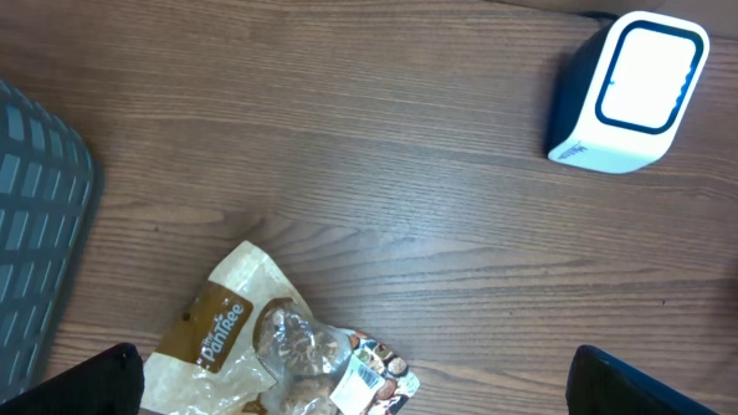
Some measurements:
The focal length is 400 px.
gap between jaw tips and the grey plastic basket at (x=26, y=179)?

0.287 metres

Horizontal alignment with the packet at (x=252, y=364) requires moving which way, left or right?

Left

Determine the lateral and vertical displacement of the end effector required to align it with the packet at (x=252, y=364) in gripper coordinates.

Left by 0.086 metres; down by 0.193 metres

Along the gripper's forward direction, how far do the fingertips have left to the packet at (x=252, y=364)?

0.193 metres

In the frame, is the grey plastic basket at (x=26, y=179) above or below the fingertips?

Above

